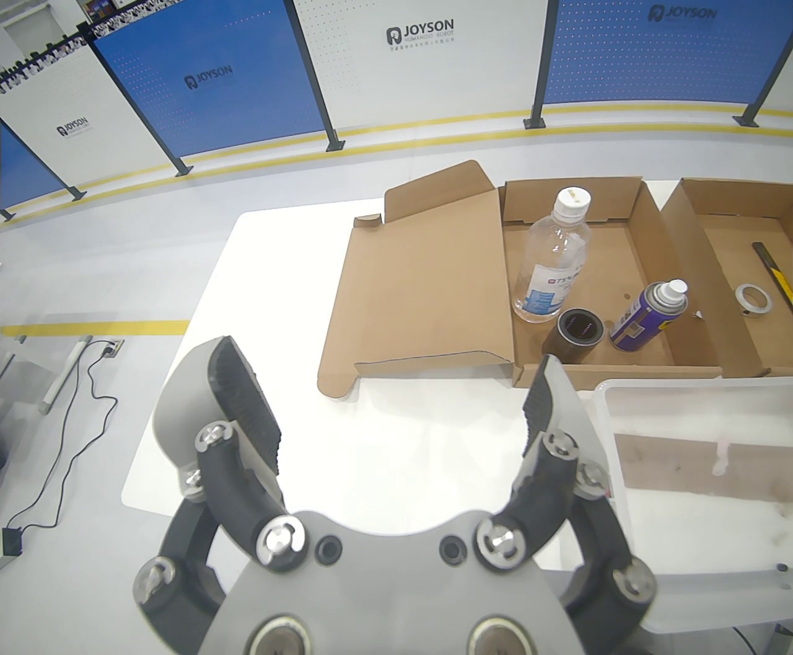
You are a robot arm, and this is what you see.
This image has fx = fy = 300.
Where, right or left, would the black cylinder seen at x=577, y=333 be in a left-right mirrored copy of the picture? left
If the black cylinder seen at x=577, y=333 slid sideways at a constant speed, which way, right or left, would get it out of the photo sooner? right
